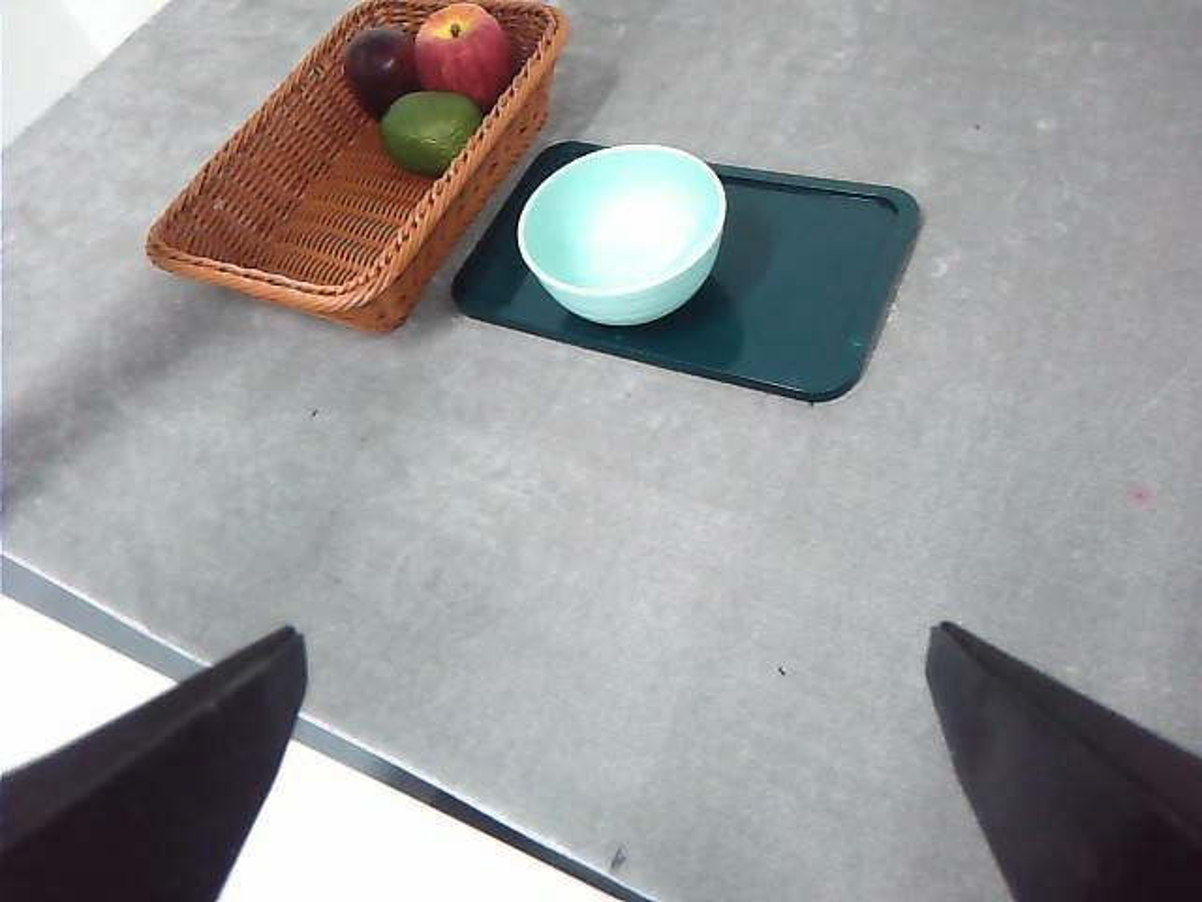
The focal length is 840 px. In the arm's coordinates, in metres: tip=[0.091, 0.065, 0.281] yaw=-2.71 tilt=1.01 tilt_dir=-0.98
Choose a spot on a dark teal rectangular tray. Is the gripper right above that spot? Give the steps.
Dark teal rectangular tray: at (806, 280)
Going straight down, the gripper lands: below the picture
Offset right in the picture ≈ 0.051 m
Offset up in the picture ≈ 0.326 m
Picture right, in the arm's axes = (cos(yaw), sin(yaw)) = (cos(-2.71), sin(-2.71)) = (-0.908, -0.418)
Picture up, in the arm's axes = (-sin(yaw), cos(yaw)) = (0.418, -0.908)
Move = offset right × picture right + offset up × picture up = 0.051 × (-0.908, -0.418) + 0.326 × (0.418, -0.908) = (0.090, -0.317) m
Target = tip + move = (0.091, 0.065) + (0.090, -0.317) = (0.181, -0.252) m
Distance to move = √(0.090² + (-0.317)²) = 0.330 m
Lined up (within 0.02 m)? 0.330 ≥ 0.02, so no
